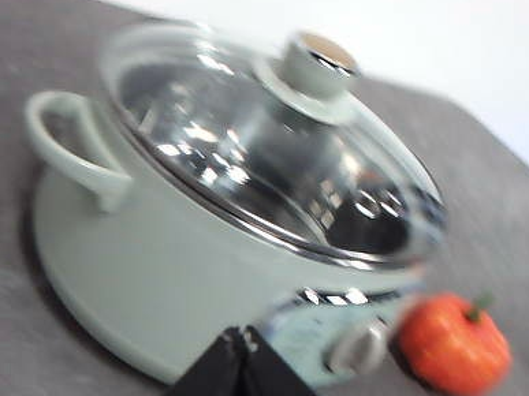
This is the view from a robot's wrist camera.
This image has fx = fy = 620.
Query: A hand sweeping in sideways from the left side of the frame would come level with which one first, the knob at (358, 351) or the orange pumpkin?
A. the knob
B. the orange pumpkin
Result: A.
Query: With the camera held level facing north, which way from centre lies the orange pumpkin, west or east?
A. east
B. west
Result: A.
